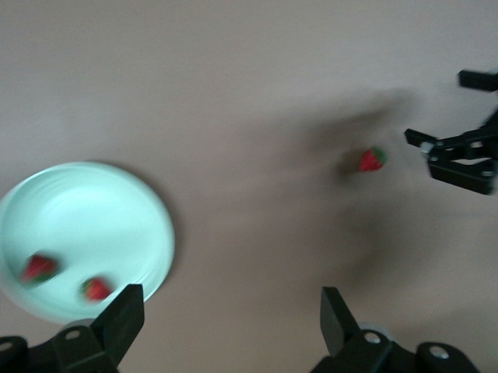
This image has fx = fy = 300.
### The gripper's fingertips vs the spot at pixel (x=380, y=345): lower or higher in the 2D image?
higher

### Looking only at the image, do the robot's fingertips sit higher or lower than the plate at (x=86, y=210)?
lower

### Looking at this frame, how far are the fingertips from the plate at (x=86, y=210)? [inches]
11.1

